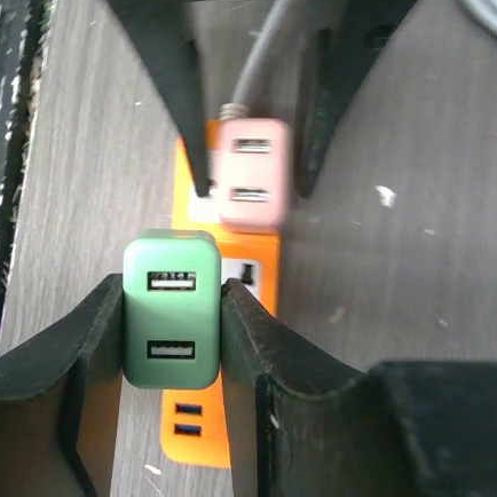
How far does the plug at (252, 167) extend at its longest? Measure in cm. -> about 4.1 centimetres
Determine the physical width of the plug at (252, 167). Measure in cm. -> about 2.6 centimetres
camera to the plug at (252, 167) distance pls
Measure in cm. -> about 18.0 centimetres
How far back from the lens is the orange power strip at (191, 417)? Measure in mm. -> about 224 millimetres
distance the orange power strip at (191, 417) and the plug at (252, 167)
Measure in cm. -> about 11.9 centimetres
